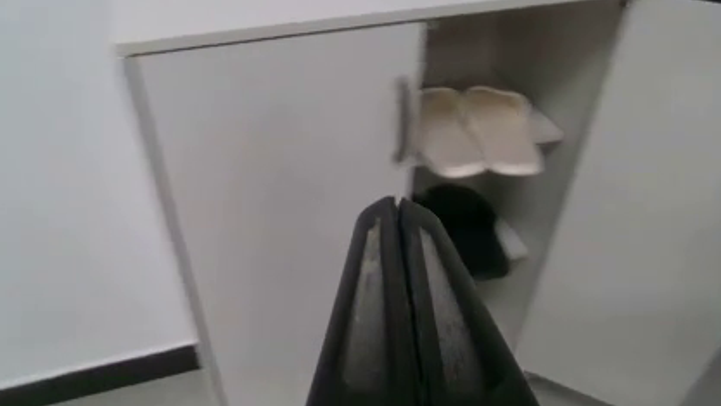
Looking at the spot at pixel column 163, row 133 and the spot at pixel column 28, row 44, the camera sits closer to the spot at pixel column 163, row 133.
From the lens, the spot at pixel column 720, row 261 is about 632 millimeters away.
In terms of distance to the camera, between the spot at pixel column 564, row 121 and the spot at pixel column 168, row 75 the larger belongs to the spot at pixel column 564, row 121.
